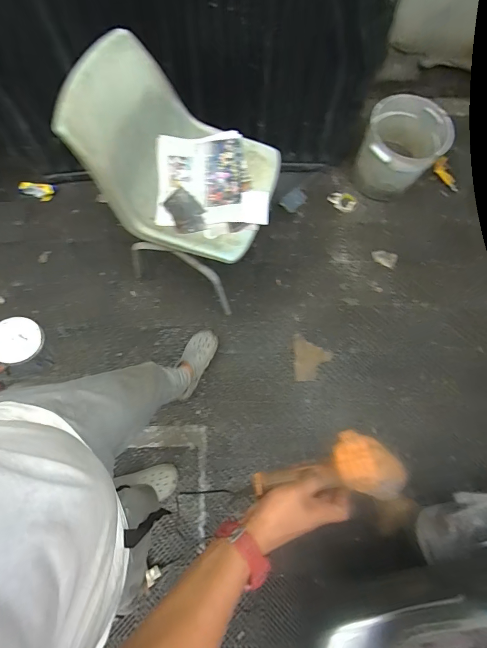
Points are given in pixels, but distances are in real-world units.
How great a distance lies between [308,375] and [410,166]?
910 mm

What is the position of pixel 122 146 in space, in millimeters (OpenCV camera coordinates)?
(-330, -486, 937)

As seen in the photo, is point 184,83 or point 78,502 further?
point 184,83

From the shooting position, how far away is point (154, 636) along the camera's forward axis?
0.328 m

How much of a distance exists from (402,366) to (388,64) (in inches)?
58.27

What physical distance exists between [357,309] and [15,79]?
5.070 ft

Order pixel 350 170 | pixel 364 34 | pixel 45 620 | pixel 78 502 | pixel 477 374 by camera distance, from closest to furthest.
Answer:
pixel 45 620
pixel 78 502
pixel 364 34
pixel 477 374
pixel 350 170

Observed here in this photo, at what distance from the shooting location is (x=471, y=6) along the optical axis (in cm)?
160.7

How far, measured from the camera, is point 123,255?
147.9cm

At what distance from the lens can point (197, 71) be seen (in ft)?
4.454

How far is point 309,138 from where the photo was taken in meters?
1.469

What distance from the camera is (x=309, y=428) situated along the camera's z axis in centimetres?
133.2

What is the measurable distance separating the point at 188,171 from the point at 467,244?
1.219 meters

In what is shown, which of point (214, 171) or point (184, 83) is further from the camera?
point (184, 83)

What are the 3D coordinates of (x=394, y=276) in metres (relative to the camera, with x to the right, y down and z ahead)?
(0.648, -0.203, 1.471)

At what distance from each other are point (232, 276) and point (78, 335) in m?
0.676

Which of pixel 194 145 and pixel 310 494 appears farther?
pixel 194 145

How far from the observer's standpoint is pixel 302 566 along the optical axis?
1.221m

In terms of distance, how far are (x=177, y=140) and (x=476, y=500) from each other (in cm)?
152.3

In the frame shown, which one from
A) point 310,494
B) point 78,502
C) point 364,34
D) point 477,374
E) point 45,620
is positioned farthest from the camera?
point 477,374

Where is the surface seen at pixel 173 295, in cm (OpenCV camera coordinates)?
(-29.6, -11.9, 144.5)

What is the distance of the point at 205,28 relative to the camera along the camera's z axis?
3.954ft

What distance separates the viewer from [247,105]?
1412mm
